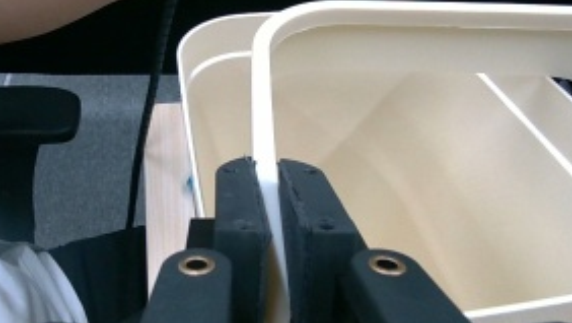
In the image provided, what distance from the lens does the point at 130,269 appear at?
52.3cm

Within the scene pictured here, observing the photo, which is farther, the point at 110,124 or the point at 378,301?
the point at 110,124

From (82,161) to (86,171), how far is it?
48 mm

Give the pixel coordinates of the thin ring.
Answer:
[449,35]

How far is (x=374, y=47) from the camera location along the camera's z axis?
0.205 m

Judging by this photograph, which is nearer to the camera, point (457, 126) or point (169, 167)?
point (457, 126)

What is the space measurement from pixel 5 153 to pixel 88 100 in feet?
3.594

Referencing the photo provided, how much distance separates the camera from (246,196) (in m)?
0.092

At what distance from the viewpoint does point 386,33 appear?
20.1 cm

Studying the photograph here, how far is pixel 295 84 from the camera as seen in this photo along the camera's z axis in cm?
21.7

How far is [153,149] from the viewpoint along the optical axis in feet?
1.828

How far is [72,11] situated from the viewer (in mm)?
369

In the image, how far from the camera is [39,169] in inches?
49.70

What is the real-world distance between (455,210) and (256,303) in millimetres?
204

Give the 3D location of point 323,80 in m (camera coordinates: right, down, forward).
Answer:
(0.017, -0.039, 0.219)

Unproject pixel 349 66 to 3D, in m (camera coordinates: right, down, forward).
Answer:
(0.029, -0.044, 0.210)

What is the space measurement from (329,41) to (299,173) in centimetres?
11.2
